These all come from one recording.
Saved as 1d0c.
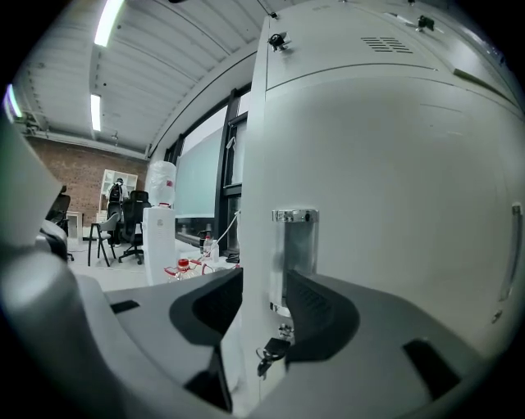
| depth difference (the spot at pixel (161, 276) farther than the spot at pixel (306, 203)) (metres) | 0.820 |
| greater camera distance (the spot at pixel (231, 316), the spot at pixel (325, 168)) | spot at pixel (325, 168) |
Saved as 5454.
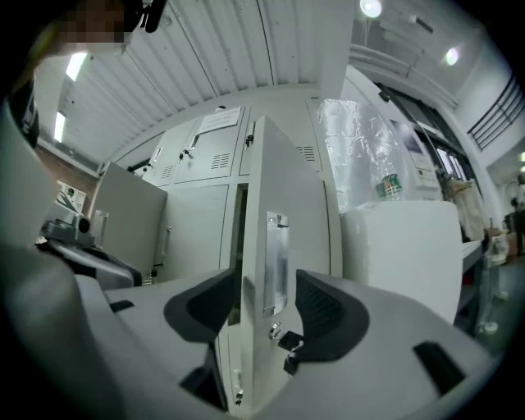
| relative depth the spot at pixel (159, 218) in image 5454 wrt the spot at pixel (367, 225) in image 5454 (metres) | 0.159 |
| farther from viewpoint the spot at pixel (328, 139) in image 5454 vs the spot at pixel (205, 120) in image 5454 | spot at pixel (205, 120) in image 5454 |
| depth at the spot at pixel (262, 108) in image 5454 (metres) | 0.478 |
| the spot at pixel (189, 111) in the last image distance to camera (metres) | 1.300 |
